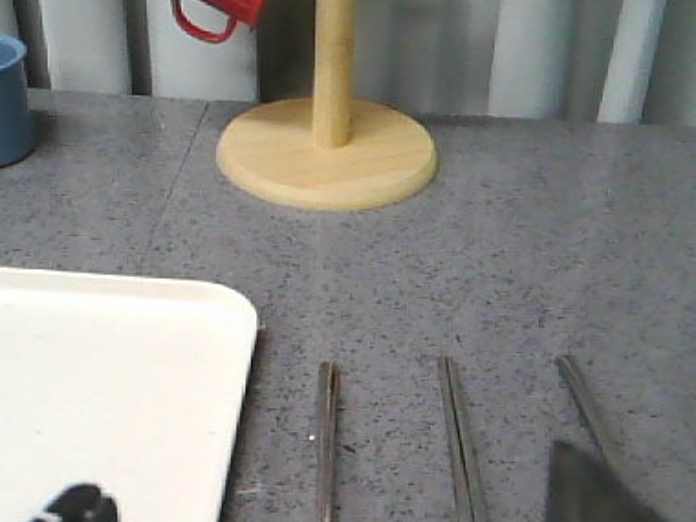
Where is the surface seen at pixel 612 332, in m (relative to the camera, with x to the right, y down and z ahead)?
(0.136, 0.037, 0.470)

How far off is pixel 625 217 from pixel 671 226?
2.7 centimetres

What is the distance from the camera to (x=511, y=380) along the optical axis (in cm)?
43.4

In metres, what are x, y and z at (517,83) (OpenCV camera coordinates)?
(0.124, -0.130, 0.675)

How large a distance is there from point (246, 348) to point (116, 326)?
7.1 centimetres

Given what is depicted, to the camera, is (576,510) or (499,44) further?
(499,44)

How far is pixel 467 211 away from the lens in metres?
0.566

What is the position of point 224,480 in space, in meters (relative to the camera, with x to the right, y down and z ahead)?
(-0.050, 0.088, 0.358)

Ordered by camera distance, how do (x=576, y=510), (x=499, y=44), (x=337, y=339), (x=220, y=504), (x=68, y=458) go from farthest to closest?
(x=499, y=44)
(x=337, y=339)
(x=68, y=458)
(x=220, y=504)
(x=576, y=510)

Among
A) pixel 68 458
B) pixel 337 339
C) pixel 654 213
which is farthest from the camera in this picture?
pixel 654 213

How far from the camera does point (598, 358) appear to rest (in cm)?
45.2

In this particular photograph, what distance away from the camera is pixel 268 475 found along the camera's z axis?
14.75 inches

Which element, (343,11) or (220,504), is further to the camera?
(343,11)

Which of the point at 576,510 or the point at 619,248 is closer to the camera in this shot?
the point at 576,510

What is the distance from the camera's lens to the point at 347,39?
56.8cm

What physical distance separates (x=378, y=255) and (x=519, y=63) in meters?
0.230

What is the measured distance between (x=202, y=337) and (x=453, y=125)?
0.998 ft

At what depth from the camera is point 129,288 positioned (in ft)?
1.516

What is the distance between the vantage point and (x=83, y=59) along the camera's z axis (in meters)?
0.682

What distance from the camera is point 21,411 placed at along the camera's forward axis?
395 mm

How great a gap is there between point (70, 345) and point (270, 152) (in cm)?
21.1

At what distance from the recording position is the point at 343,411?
1.343 feet

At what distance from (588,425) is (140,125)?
1.265ft
